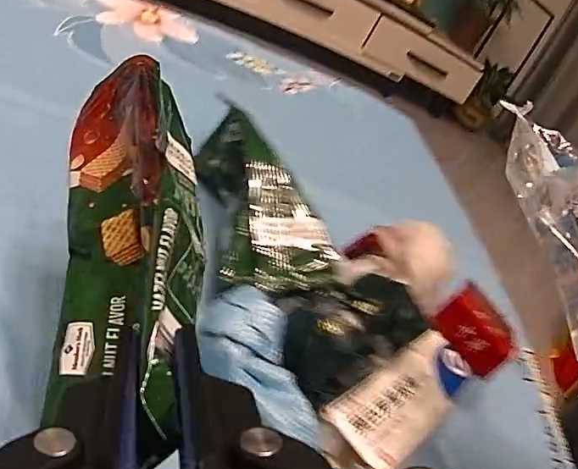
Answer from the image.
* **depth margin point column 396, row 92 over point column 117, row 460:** 218.1cm
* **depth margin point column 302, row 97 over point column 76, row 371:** 40.7cm
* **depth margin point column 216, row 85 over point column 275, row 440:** 36.7cm
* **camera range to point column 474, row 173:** 210.8cm
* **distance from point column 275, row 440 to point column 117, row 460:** 2.4cm
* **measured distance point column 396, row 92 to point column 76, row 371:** 230.3cm
